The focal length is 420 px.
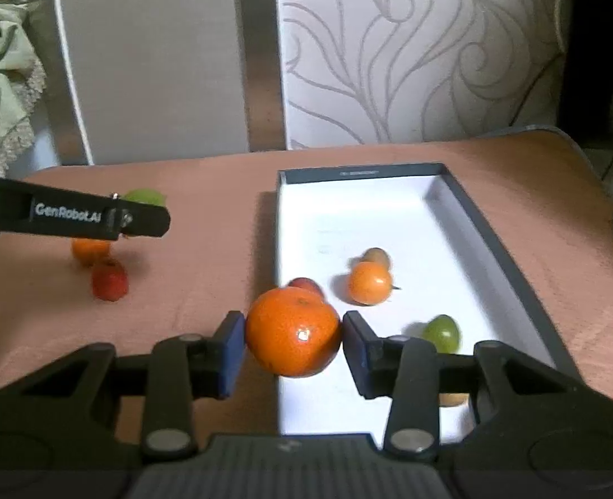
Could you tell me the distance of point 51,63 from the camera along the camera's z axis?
0.514m

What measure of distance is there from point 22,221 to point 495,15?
2.292 feet

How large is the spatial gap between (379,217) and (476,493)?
374 mm

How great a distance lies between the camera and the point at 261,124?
0.597 meters

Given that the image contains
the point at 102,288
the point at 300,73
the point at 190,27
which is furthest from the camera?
the point at 300,73

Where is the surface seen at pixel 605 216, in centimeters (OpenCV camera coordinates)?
(35.3, -3.1, 39.6)

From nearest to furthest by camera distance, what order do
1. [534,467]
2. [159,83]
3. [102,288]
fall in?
[534,467]
[102,288]
[159,83]

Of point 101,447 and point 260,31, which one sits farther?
point 260,31

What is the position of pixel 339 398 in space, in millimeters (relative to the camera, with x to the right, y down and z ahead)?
(21, 93, 248)

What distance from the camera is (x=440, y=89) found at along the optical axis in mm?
630

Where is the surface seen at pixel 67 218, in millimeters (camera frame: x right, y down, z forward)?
(-95, -11, 146)

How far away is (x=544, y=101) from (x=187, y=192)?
22.78 inches

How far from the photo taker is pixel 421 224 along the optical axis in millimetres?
396

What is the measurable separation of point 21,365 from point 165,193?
0.272m

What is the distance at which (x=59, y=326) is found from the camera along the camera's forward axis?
0.297m

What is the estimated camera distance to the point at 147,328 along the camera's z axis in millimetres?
299

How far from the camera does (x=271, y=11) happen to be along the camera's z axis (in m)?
0.498

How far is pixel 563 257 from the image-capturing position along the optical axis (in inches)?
13.56

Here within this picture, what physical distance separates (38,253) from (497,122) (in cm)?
72.6

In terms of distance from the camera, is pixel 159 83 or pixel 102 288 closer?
pixel 102 288

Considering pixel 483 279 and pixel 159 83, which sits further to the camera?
pixel 159 83

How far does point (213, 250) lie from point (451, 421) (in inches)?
9.99

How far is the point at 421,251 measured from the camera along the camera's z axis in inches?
14.30
